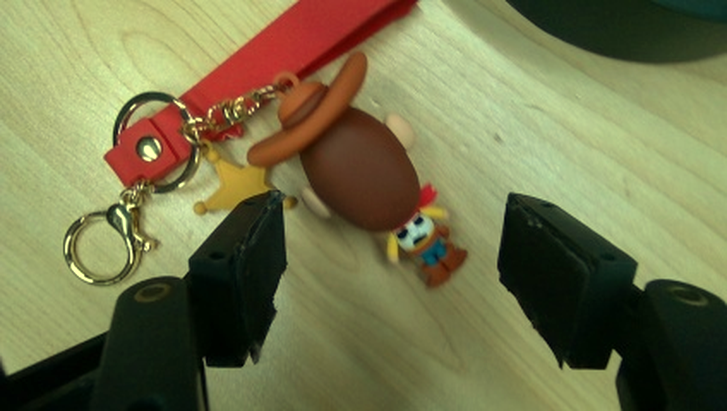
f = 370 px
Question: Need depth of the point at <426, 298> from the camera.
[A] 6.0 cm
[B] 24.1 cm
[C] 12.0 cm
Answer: C

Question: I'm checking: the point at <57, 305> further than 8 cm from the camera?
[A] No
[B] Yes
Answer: B

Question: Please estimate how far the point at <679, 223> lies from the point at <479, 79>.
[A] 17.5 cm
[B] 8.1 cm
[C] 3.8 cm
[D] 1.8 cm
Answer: B

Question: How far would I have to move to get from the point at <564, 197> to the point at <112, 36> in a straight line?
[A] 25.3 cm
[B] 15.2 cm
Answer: B

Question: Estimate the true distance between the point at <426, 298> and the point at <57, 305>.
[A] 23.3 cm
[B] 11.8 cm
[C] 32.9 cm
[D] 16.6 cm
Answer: B

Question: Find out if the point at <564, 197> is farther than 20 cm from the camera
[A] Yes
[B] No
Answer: B

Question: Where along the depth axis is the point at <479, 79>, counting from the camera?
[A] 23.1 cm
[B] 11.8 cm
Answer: B

